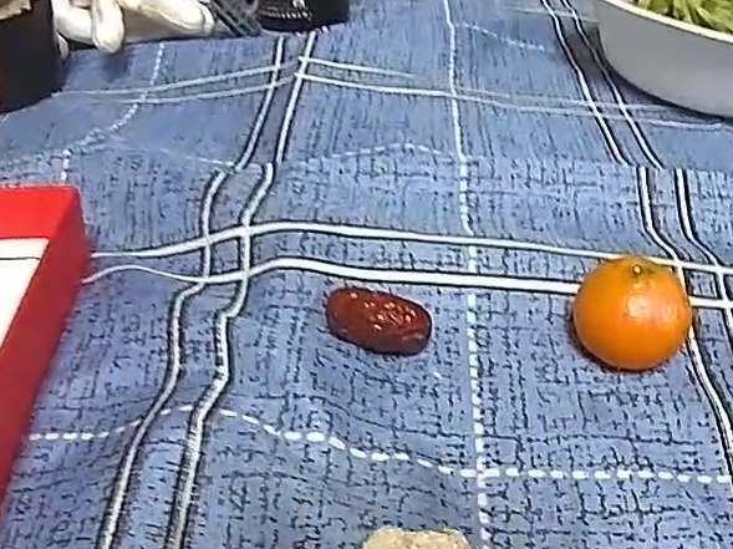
Which way should I push the red date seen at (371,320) to get it farther from the orange seen at (634,315): left or right, from the camera's view?
A) left
B) right
A) left
When pixel columns are numbered from the right, which object has the smaller column index, the red date or the orange seen at (634,315)?
A) the red date
B) the orange
B) the orange
